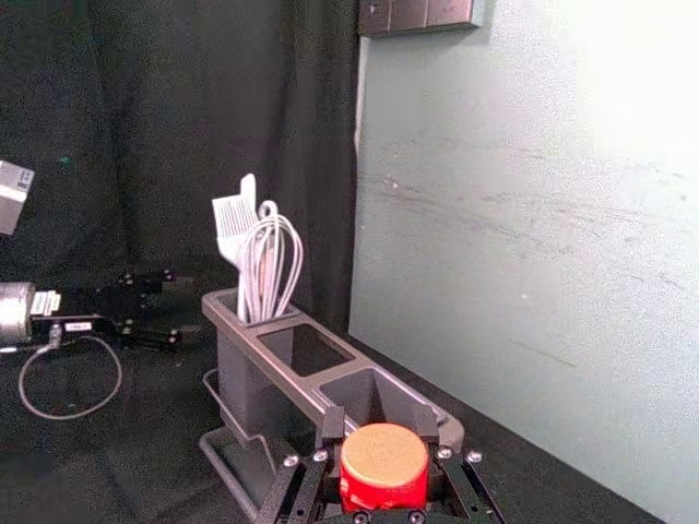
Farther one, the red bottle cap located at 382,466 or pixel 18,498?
It would be pixel 18,498.
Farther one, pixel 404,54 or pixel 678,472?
It would be pixel 404,54.
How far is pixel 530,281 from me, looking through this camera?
About 74.1 centimeters from the camera.
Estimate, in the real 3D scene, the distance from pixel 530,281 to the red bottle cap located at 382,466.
I get 69.2 centimeters.
